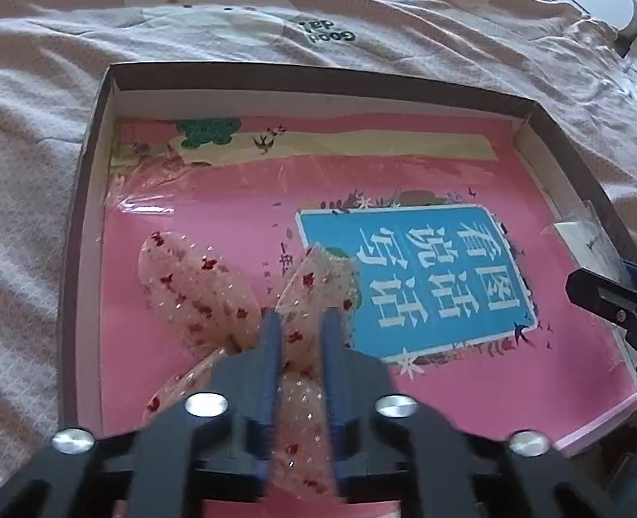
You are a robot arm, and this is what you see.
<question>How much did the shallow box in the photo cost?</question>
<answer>The photo can't tell us.</answer>
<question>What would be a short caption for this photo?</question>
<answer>Gripper reaching for a speckled bow</answer>
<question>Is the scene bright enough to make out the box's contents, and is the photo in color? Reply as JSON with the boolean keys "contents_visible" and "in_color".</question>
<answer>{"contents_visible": true, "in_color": true}</answer>
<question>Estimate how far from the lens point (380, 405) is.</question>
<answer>~8.1cm.</answer>
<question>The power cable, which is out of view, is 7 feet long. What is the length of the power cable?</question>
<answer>7 feet</answer>
